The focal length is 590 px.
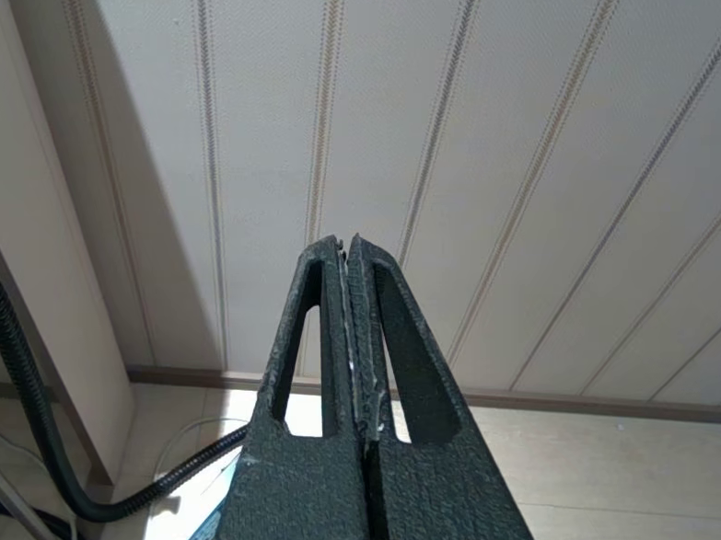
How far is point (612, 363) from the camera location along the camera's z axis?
109.3 cm

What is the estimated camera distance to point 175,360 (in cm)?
106.4

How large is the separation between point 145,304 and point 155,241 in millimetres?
150

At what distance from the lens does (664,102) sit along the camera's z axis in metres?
0.722

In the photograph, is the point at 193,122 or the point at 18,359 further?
the point at 193,122

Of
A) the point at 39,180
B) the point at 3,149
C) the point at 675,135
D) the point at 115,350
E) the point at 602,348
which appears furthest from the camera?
the point at 602,348

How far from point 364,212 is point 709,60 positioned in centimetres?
42.0

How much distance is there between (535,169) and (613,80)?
134mm

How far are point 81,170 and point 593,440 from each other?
985 millimetres

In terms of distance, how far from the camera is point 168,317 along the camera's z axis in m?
0.974

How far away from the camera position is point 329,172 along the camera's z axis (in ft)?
2.543

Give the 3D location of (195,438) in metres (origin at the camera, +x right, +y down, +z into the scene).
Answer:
(-0.297, 0.302, 1.036)

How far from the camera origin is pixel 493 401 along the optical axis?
1160 millimetres

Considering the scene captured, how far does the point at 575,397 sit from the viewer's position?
1166 mm

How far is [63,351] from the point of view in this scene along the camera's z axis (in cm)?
71.9

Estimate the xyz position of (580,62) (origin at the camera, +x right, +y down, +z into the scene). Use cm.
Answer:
(23.7, -22.7, 68.3)
